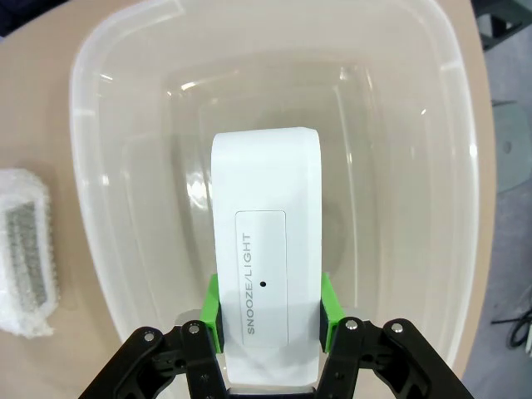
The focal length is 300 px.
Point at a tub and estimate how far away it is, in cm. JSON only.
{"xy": [84, 125], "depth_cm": 13.4}
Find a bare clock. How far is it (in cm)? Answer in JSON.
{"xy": [264, 209], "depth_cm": 11.6}
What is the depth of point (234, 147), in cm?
11.4
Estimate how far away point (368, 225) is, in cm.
24.7
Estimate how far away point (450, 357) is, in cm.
17.0
